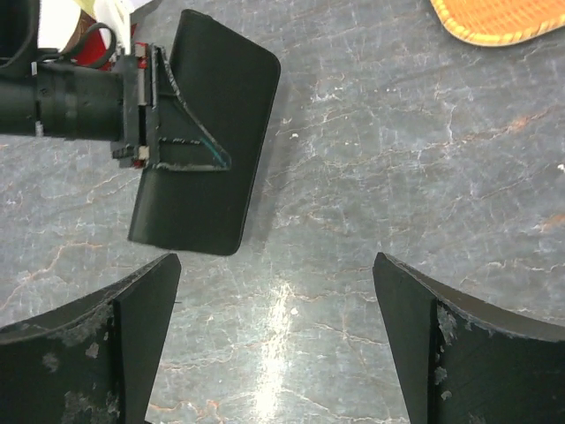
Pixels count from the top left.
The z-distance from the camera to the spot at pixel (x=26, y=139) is 59.0 cm.
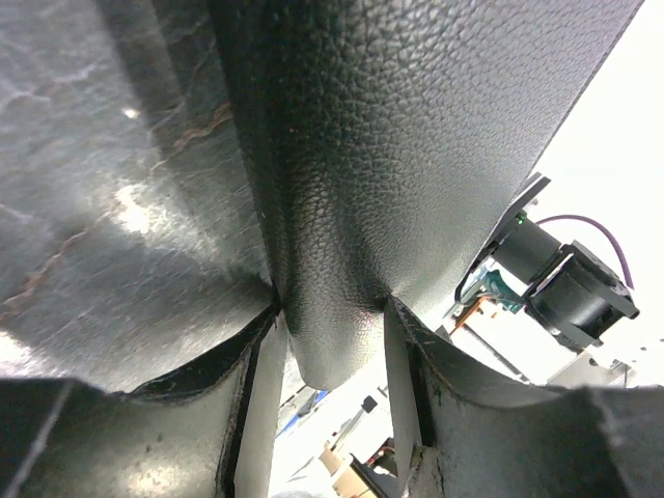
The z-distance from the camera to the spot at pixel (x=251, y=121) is 6.6 cm.
